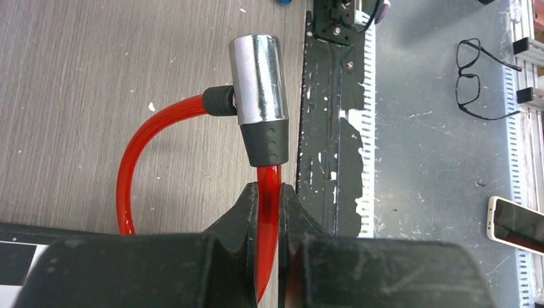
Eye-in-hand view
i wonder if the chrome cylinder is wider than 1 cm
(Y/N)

Y.

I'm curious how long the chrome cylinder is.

3.9 cm.

